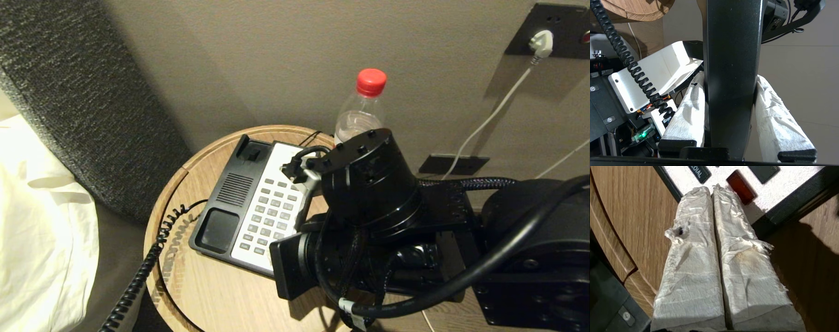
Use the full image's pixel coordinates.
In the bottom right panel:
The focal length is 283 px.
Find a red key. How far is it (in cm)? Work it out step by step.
Location: (741, 187)
Edges: (731, 174), (751, 201)
Apparent span = √((751 - 731)² + (201 - 174)²) = 34 px
Physical span ≈ 1.5 cm
Distance = focal length × physical span / apparent span = 283 × 1.5 / 34 = 12.5 cm
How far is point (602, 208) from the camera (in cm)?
24.0
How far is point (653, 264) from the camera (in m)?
0.21
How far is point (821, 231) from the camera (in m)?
0.15
